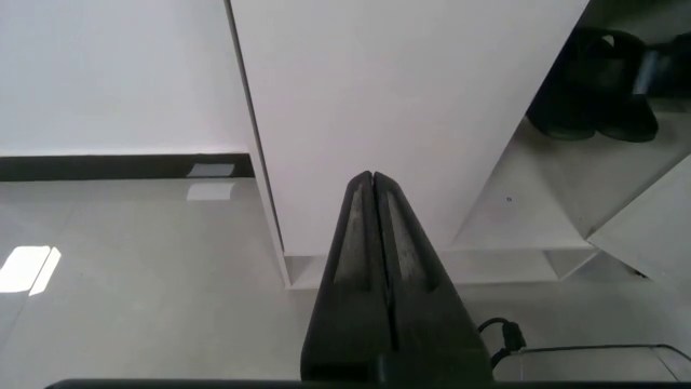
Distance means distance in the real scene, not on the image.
**The spot at column 388, row 36 from the spot at column 612, row 169, distance? A rough figure will do.**
0.35 meters.

**Is the spot at column 344, row 147 located more distant from the camera compared to the spot at column 423, row 212? True or false?**
False.

**Estimate how far from the lens the spot at column 525, row 29 is. A rough figure will do.**
0.22 meters.

**I'm trying to figure out how much farther back the spot at column 618, row 156 is than the spot at column 388, row 36. Any idea? A rough figure will do.**
0.17 meters.

**how far away is the spot at column 612, row 169 from the camera in this shot
A rough figure will do.**
0.41 meters.

**What's the as-the-crow-flies distance from the spot at column 532, row 63 to the spot at column 525, row 29? A rough figure will do.**
0.03 meters.

**Depth to the spot at column 532, row 63, please. A rough figure will do.**
0.24 meters.

